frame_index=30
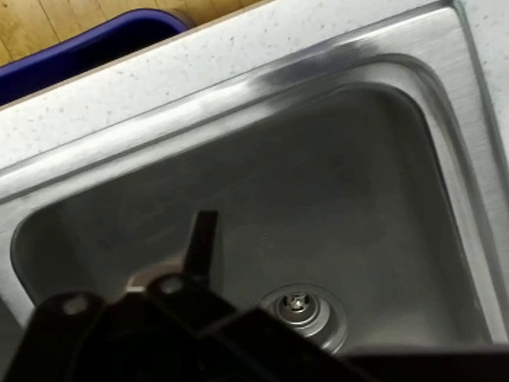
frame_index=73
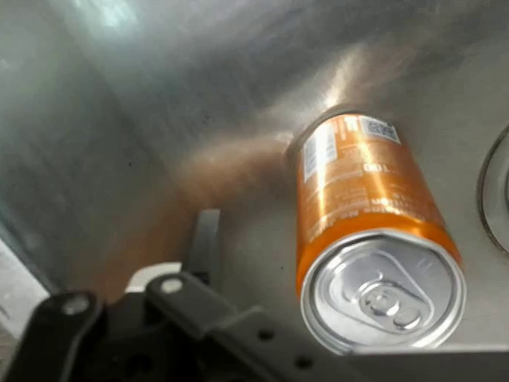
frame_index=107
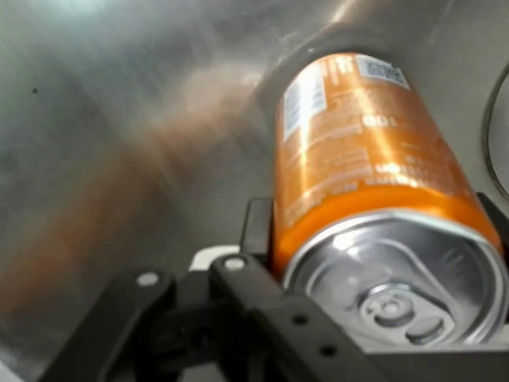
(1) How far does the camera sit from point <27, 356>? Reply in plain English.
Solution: Point <27, 356> sits 5 inches from the camera.
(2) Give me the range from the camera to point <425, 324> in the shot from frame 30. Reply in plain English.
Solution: The distance between the lens and point <425, 324> in the shot from frame 30 is 25 inches.
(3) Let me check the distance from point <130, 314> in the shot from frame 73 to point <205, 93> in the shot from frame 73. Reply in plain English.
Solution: Taking depth into account, point <130, 314> in the shot from frame 73 and point <205, 93> in the shot from frame 73 are 6 inches apart.
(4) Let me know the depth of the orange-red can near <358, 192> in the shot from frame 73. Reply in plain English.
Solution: Along the camera's viewing axis, the orange-red can near <358, 192> in the shot from frame 73 is 8 inches out.
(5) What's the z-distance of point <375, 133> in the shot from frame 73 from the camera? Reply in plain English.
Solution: The scene depth at point <375, 133> in the shot from frame 73 is 9 inches.
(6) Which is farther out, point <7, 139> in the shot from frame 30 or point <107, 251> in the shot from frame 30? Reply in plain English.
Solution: For point <7, 139> in the shot from frame 30 versus point <107, 251> in the shot from frame 30, the deeper object is point <107, 251> in the shot from frame 30.
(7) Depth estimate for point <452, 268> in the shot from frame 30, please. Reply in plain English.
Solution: Along the camera's viewing axis, point <452, 268> in the shot from frame 30 is 20 inches out.
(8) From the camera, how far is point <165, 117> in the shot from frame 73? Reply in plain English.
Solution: Seen from the camera, point <165, 117> in the shot from frame 73 lies at a depth of 10 inches.
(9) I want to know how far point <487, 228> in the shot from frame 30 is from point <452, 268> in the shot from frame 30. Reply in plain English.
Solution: Straight-line distance, point <487, 228> in the shot from frame 30 to point <452, 268> in the shot from frame 30: 3 inches.
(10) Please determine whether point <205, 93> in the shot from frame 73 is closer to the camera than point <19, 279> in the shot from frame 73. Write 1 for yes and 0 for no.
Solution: 0
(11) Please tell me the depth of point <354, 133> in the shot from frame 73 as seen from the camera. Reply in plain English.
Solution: Looking through the camera, point <354, 133> in the shot from frame 73 is about 9 inches away.
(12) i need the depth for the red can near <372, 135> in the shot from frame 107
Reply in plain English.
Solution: The camera is separated from the red can near <372, 135> in the shot from frame 107 by 6 inches.
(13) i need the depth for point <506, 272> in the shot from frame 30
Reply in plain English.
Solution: The scene depth at point <506, 272> in the shot from frame 30 is 18 inches.
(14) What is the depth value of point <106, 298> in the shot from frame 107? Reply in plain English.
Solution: Point <106, 298> in the shot from frame 107 has a depth from the camera of 4 inches.
